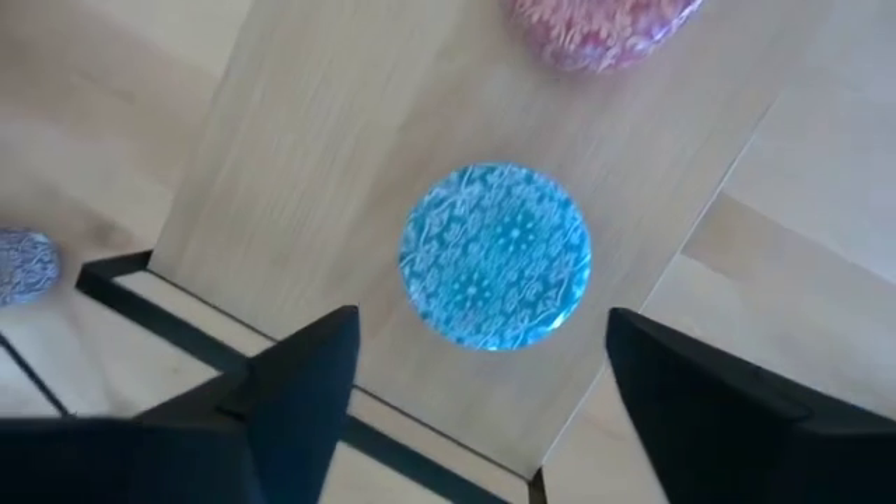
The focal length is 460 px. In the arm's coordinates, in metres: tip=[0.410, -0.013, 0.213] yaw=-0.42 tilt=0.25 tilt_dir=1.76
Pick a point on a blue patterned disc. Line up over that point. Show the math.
Blue patterned disc: at (493, 255)
Where the gripper would land: (496, 290)
Offset right in the image ≈ -0.002 m
Offset up in the image ≈ 0.011 m
Image right, in the arm's axes = (cos(yaw), sin(yaw)) = (cos(-0.42), sin(-0.42)) = (0.913, -0.408)
Image up, in the arm's axes = (-sin(yaw), cos(yaw)) = (0.408, 0.913)
Move = offset right · image right + offset up · image up = -0.002 · (0.913, -0.408) + 0.011 · (0.408, 0.913) = (0.003, 0.011) m
Target = tip + move = (0.410, -0.013) + (0.003, 0.011) = (0.413, -0.002) m
Length of the move = √(0.003² + 0.011²) = 0.011 m
Already lined up (within 0.02 m)? 0.011 < 0.02, so yes
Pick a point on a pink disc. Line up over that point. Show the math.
Pink disc: at (602, 30)
Where the gripper would land: (496, 290)
Offset right in the image ≈ 0.028 m
Offset up in the image ≈ 0.077 m
Image right, in the arm's axes = (cos(yaw), sin(yaw)) = (cos(-0.42), sin(-0.42)) = (0.913, -0.408)
Image up, in the arm's axes = (-sin(yaw), cos(yaw)) = (0.408, 0.913)
Move = offset right · image right + offset up · image up = 0.028 · (0.913, -0.408) + 0.077 · (0.408, 0.913) = (0.057, 0.059) m
Target = tip + move = (0.410, -0.013) + (0.057, 0.059) = (0.467, 0.046) m
Length of the move = √(0.057² + 0.059²) = 0.082 m
Already lined up (within 0.02 m)? 0.082 ≥ 0.02, so no
